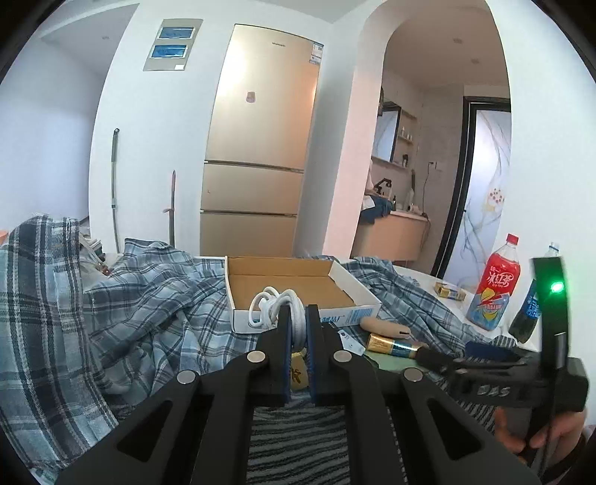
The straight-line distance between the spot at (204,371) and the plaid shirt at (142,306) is 6 inches.
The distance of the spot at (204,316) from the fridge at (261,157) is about 38 inches.
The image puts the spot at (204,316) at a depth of 12 inches.
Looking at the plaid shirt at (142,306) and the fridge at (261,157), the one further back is the fridge.
